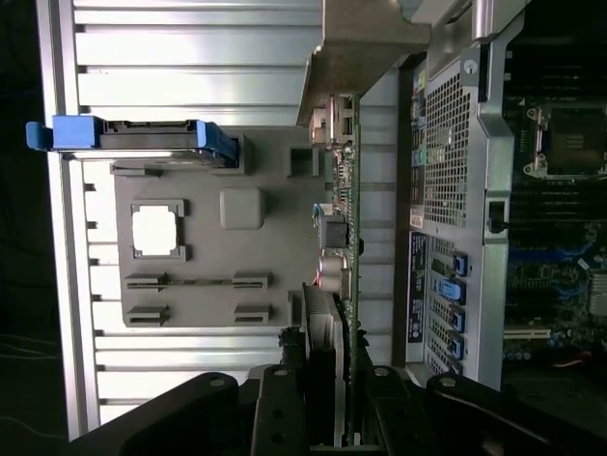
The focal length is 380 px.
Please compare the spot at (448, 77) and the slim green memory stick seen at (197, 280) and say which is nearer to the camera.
The spot at (448, 77).

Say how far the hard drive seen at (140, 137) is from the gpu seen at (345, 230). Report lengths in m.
Approx. 0.170 m.

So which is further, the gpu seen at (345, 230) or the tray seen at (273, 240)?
The tray.

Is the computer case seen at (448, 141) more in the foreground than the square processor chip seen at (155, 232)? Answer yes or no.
Yes.

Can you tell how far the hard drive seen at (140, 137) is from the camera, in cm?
Approx. 24.3 cm.

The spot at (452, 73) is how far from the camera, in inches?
Approx. 11.3 in.

